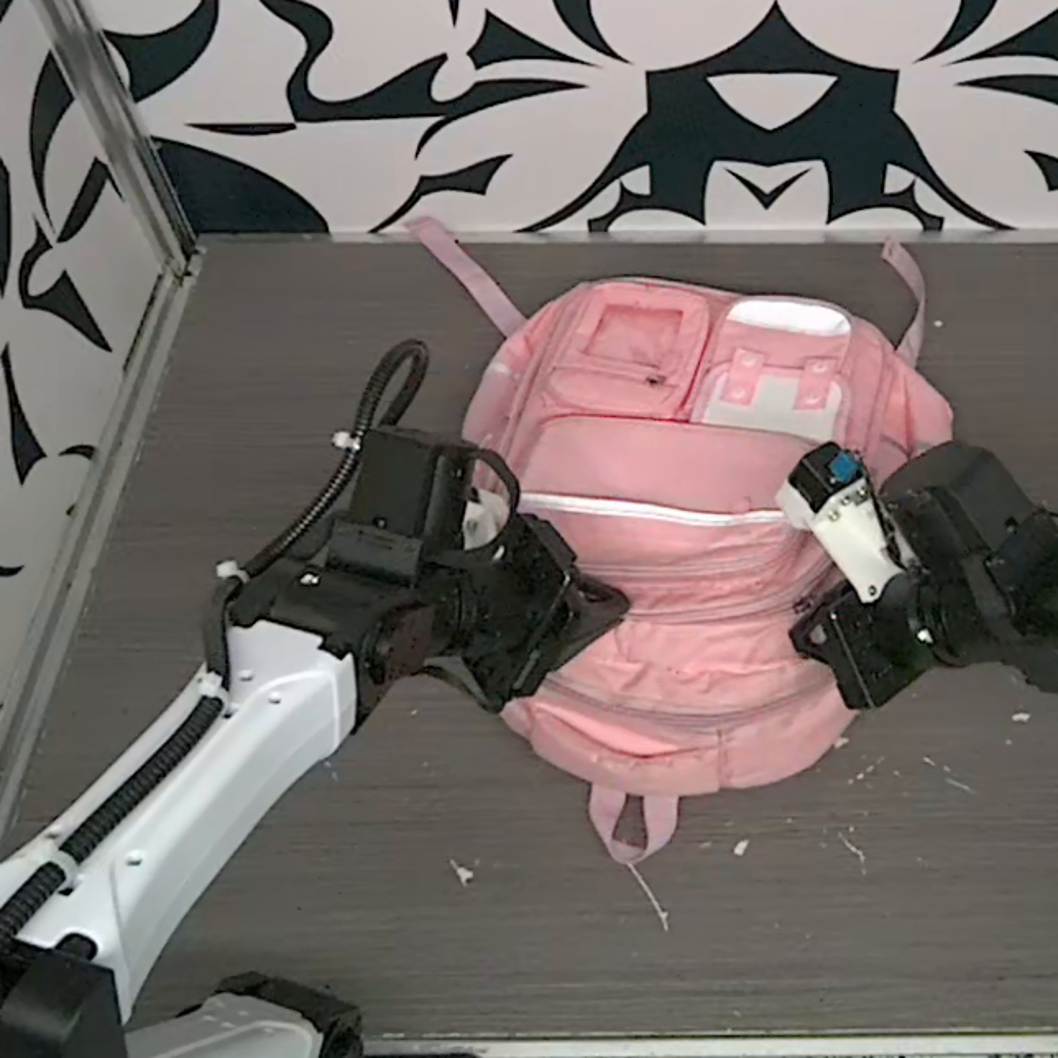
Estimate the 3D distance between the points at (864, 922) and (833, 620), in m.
0.262
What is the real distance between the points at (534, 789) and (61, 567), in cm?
48.5
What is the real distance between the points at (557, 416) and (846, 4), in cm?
44.6
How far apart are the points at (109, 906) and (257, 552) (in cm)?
23.6
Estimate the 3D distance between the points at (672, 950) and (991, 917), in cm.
21.6
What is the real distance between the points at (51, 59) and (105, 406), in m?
0.319
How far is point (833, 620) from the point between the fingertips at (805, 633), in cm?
11.2
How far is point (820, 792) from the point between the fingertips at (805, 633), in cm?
14.4
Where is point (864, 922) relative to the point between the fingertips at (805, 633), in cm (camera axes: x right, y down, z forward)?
4.1, 19.8, 1.5
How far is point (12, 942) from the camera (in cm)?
43.0
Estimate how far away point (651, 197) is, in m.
1.260
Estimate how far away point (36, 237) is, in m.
1.057
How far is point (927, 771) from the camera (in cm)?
90.1
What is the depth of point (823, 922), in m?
0.833
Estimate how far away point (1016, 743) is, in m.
0.913
